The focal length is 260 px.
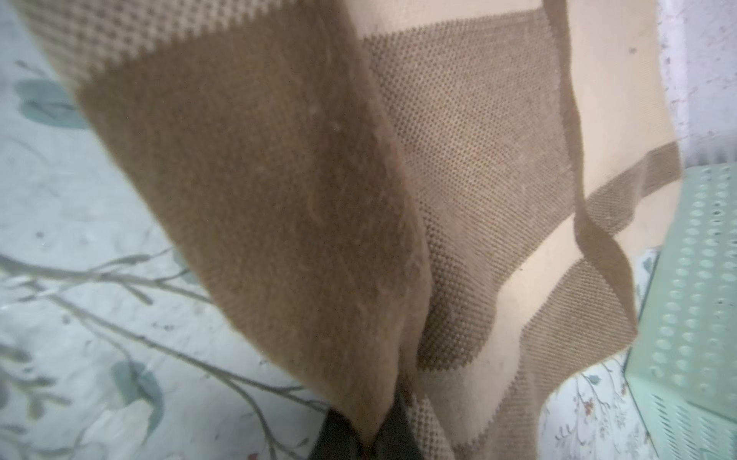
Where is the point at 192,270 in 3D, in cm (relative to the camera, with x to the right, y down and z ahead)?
(-4.7, 1.1, 7.0)

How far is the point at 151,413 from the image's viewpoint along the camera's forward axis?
0.070 m

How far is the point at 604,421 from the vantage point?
9.73 inches

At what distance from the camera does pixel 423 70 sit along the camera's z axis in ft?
0.278

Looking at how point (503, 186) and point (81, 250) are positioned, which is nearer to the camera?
point (81, 250)

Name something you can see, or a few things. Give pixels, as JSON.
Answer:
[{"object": "scarf", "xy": [260, 179]}]

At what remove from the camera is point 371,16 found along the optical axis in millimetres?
76

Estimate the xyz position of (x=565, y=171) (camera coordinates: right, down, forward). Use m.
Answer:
(0.111, -0.028, 0.143)

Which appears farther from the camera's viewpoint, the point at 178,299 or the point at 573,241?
the point at 573,241

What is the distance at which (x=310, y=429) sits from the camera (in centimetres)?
9.4

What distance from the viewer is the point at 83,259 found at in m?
0.063

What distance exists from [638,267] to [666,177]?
0.103 meters

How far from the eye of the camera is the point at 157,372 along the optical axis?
7.1 cm

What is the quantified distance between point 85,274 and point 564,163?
0.650 ft

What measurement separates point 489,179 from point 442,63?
0.147 feet

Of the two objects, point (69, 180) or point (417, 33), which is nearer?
point (69, 180)

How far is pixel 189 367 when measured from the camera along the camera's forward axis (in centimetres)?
7.4

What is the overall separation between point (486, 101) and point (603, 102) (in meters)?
0.119
